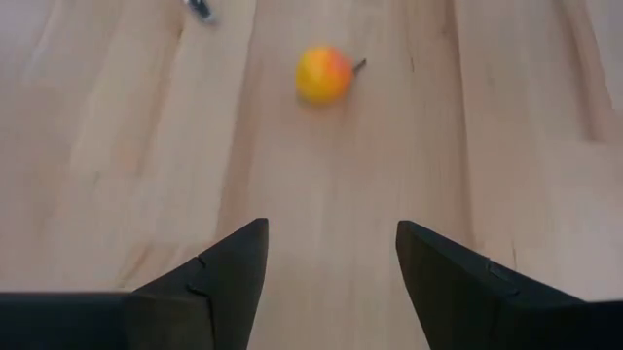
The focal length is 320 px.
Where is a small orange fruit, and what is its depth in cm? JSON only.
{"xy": [325, 74], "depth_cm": 17.4}
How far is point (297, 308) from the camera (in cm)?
15.5
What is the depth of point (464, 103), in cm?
19.2
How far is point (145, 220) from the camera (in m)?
0.168
